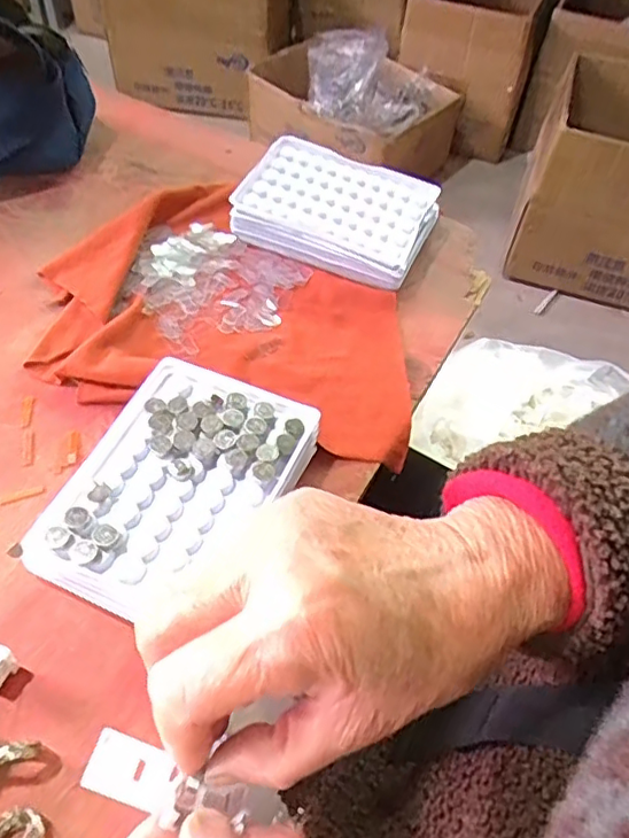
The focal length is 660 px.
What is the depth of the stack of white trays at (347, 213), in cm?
48.1
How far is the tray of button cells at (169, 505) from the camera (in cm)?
33.2
